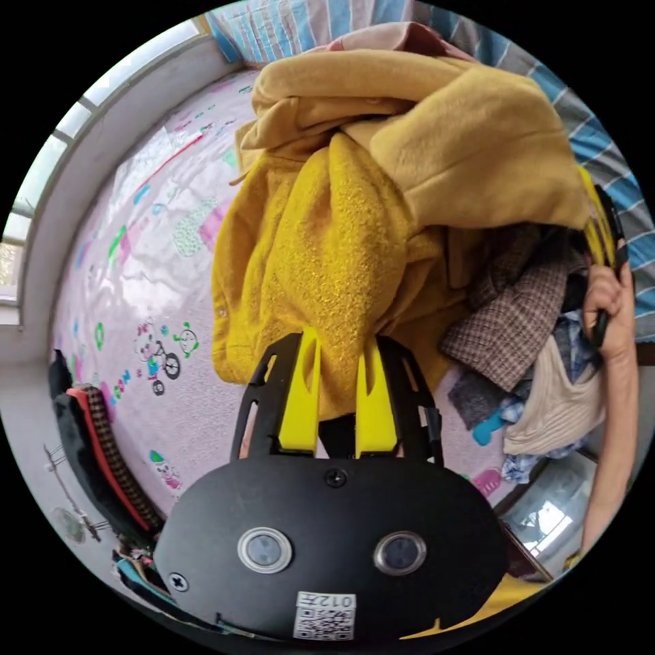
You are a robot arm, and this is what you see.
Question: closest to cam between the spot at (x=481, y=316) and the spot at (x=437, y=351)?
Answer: The spot at (x=481, y=316) is the nearer one.

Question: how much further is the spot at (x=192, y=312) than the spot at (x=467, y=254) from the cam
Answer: By about 60mm.

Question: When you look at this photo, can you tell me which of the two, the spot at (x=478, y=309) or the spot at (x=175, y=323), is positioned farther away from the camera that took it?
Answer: Probably the spot at (x=175, y=323).

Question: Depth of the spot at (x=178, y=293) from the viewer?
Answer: It's about 321mm away.

